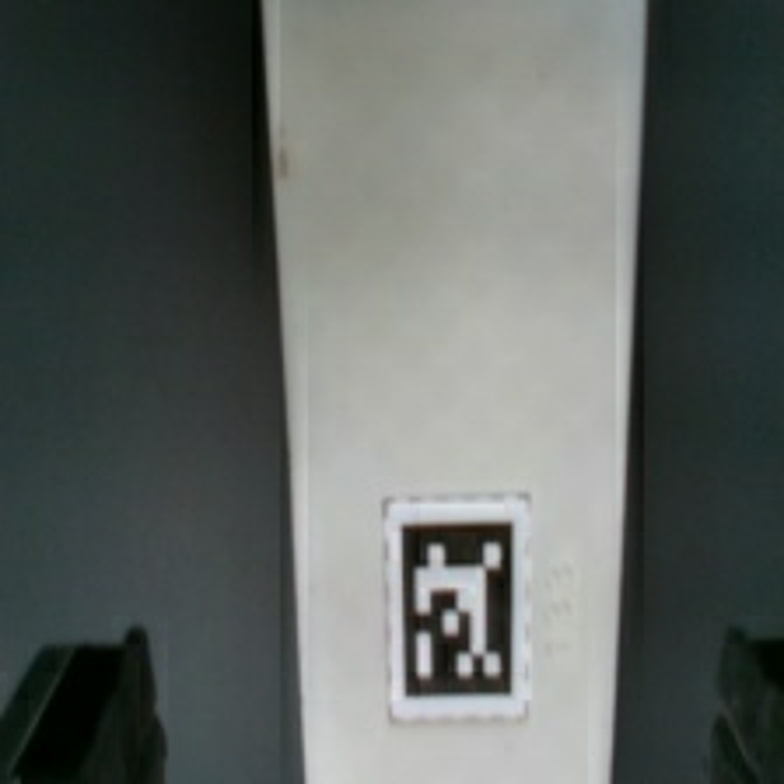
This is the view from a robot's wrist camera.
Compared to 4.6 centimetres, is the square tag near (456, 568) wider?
No.

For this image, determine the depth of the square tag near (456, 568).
10.2 centimetres.

